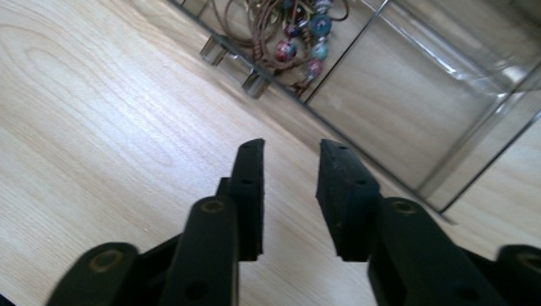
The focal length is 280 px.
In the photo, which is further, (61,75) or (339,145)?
(61,75)

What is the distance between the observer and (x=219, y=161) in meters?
0.151

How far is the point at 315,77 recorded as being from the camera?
14.1cm

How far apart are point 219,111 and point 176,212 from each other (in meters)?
0.062

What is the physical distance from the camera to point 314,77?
14.1cm

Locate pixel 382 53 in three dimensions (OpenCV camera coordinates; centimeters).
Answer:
(5.5, -4.9, 13.7)

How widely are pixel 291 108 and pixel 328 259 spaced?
0.272 ft

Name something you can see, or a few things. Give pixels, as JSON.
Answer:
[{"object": "beaded cord bracelet", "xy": [289, 27]}]

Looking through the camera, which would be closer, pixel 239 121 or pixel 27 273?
pixel 239 121

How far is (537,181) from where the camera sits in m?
0.136

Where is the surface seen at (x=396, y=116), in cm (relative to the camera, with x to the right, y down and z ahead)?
(6.3, -1.8, 13.9)

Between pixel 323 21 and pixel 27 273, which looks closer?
pixel 323 21

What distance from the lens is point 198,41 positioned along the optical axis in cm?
14.5

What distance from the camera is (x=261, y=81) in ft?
0.412

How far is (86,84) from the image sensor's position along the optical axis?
0.154m

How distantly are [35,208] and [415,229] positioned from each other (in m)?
0.201

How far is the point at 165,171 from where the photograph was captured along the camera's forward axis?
0.154 metres
